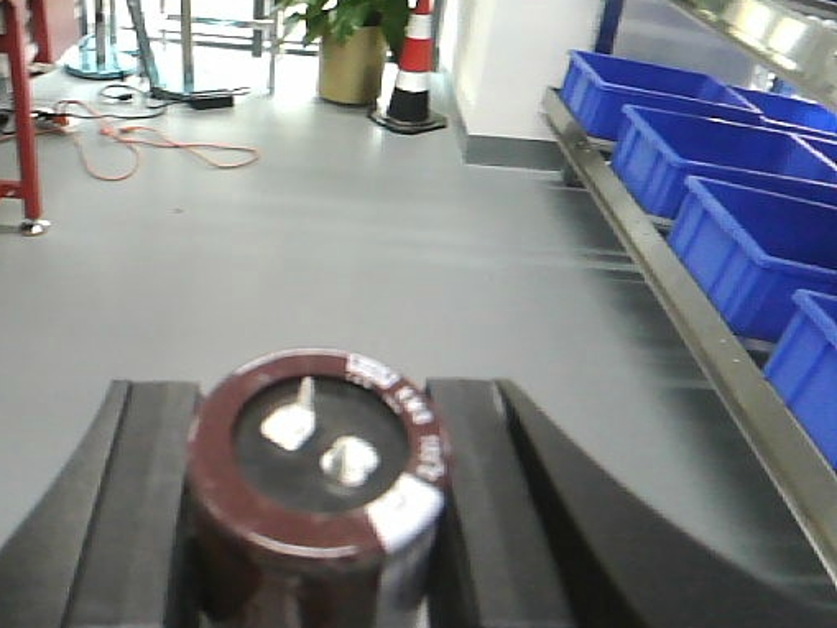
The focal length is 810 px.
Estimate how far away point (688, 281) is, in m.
1.581
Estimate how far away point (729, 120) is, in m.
2.167
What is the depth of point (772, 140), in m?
2.011
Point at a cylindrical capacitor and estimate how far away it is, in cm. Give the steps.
Pixel: (319, 451)
Edge pixels: (191, 494), (443, 494)
Apparent span = 443 - 191 = 252 px
Real span ≈ 2.7 cm
Distance = focal length · real span / apparent span = 810 · 2.7 / 252 = 8.7 cm
